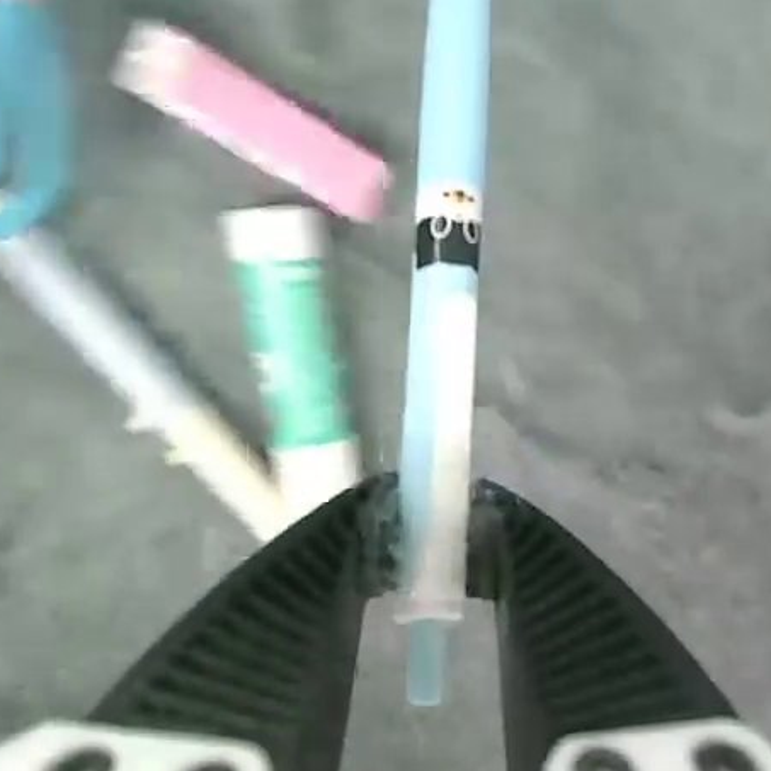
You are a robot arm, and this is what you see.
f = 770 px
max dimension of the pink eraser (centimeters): 7.2
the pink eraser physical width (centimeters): 1.9
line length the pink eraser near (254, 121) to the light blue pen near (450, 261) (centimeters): 8.7
